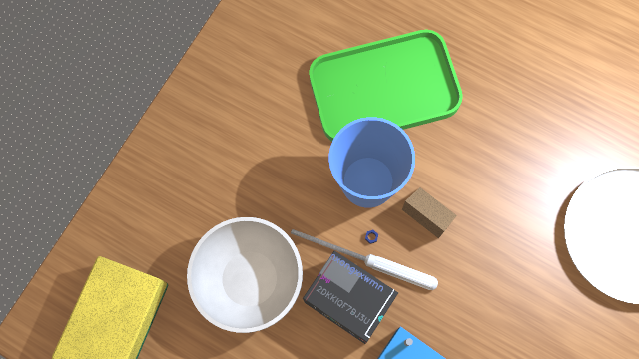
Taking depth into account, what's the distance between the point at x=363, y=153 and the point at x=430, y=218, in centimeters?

10.4 cm.

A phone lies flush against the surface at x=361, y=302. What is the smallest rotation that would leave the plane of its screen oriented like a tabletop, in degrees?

0 deg.

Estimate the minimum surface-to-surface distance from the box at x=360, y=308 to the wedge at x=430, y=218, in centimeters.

7.9 cm.

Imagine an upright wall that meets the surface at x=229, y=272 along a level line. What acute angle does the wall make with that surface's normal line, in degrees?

1 deg.

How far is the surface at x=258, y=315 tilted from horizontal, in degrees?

43 deg.

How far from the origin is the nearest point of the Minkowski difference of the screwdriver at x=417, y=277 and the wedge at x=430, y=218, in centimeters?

4.2 cm.

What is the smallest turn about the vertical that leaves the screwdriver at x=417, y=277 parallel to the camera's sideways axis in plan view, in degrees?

21 deg.

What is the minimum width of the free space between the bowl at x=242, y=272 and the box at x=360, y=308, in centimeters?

0.6 cm.

